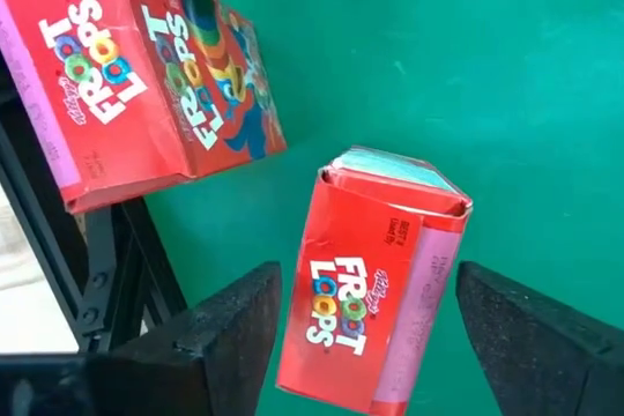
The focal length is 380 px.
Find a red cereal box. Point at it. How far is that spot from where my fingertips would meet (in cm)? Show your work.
Where the fingertips would meet: pixel (370, 277), depth ≈ 11.0 cm
Red cereal box: pixel (391, 212), depth ≈ 9.7 cm
Forward = object depth - fingertip depth = 9.7 - 11.0 = -1.3 cm
Right of the fingertips ≈ 0.4 cm
Down from the fingertips ≈ -1.9 cm
Straight-line distance = sqrt(forward^2 + right^2 + down^2) = sqrt((-1.3)^2 + 0.4^2 + (-1.9)^2) = 2.3 cm
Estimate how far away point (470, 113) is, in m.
0.207
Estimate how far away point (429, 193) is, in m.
0.097
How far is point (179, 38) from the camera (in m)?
0.121
